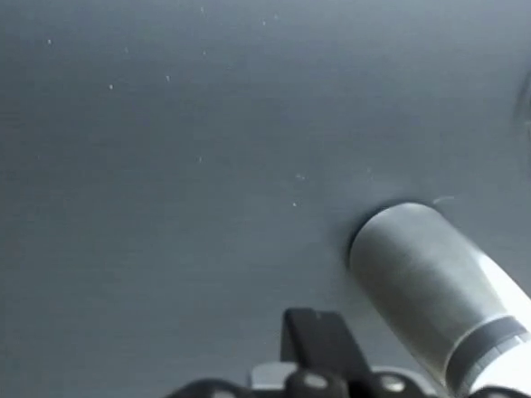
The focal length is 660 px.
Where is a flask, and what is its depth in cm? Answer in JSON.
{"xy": [420, 270], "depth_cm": 48.8}
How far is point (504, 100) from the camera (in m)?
0.549
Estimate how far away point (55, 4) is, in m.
0.486
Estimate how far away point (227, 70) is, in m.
0.518
